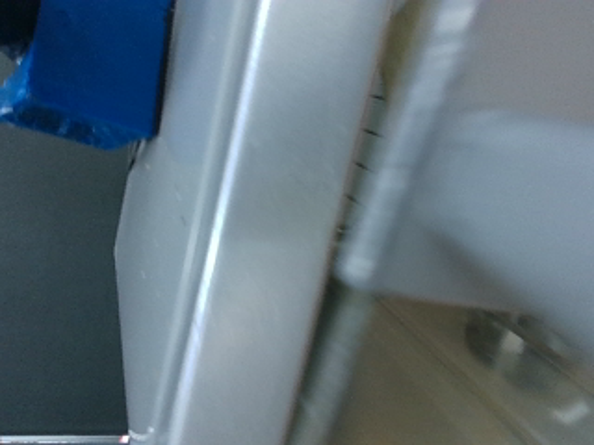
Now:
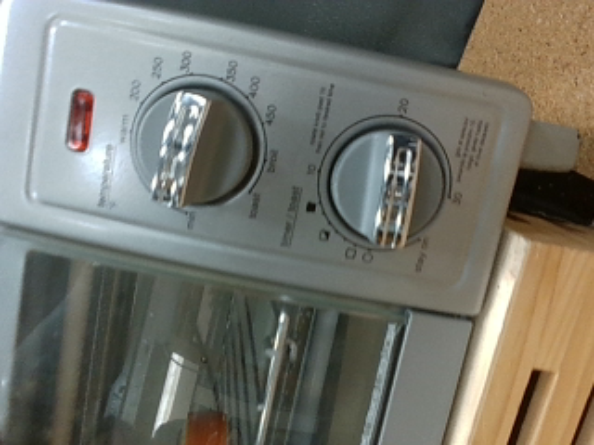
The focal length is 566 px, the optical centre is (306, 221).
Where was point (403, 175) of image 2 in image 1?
out of view
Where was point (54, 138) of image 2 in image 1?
out of view
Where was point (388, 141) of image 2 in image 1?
out of view
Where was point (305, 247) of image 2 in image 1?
out of view
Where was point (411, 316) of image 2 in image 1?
out of view
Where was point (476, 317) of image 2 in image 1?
out of view
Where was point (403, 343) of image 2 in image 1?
out of view
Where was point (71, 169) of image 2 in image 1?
out of view
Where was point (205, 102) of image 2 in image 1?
out of view
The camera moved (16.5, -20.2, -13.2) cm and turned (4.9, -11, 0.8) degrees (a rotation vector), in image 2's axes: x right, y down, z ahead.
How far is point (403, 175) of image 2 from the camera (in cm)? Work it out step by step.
Same point in image 1: out of view, so can't triangulate
Depth by eye ≈ 16.5 cm
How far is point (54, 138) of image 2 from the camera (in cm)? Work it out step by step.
Same point in image 1: out of view, so can't triangulate
Depth by eye ≈ 18.5 cm
